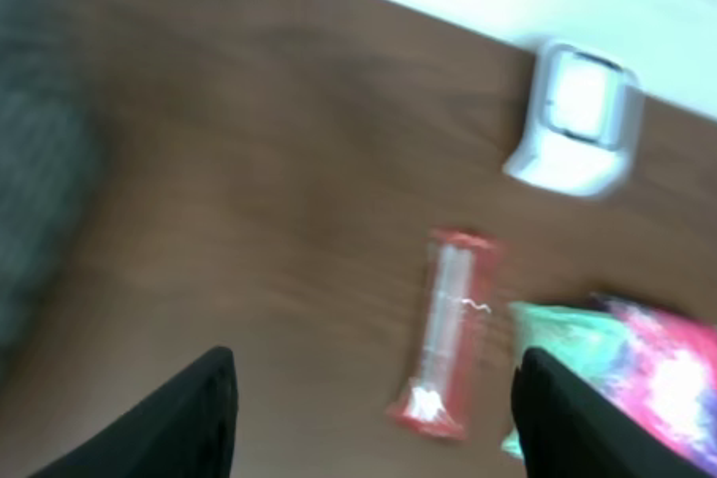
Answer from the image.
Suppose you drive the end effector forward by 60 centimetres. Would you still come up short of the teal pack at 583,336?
no
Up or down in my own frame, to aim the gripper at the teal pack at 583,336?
down
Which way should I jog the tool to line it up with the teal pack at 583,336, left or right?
right
